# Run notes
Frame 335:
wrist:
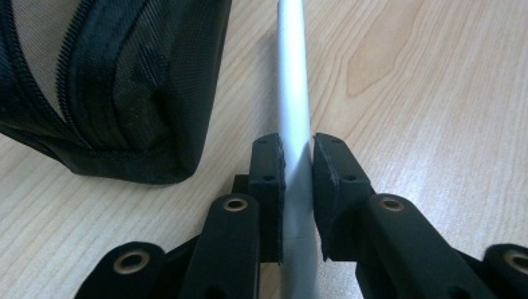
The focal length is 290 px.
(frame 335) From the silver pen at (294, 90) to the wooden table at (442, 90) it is 0.090 m.
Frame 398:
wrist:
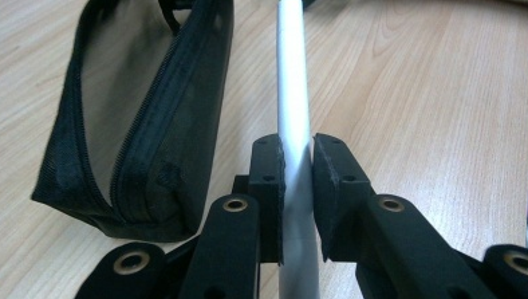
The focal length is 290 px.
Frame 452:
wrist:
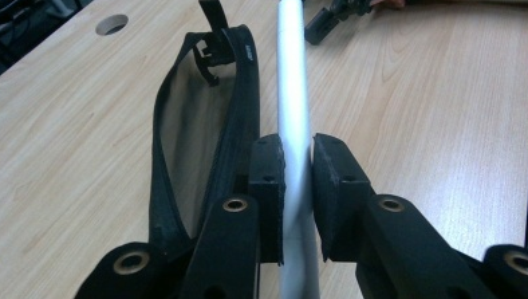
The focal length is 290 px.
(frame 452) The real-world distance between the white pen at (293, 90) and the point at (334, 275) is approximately 0.144 m.
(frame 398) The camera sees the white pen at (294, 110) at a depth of 0.117 m.
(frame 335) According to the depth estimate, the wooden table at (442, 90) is 0.151 m from the camera.
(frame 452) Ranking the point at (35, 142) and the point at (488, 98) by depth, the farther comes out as the point at (35, 142).
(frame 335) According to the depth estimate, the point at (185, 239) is 0.115 m from the camera.
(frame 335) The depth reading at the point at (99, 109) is 0.078 m.
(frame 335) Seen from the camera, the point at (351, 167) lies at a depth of 0.082 m.
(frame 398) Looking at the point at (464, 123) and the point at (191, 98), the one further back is the point at (464, 123).
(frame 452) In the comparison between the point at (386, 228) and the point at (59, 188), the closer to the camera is the point at (386, 228).
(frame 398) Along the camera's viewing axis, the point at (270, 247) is 0.081 m out.
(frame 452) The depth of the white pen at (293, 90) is 0.122 m.
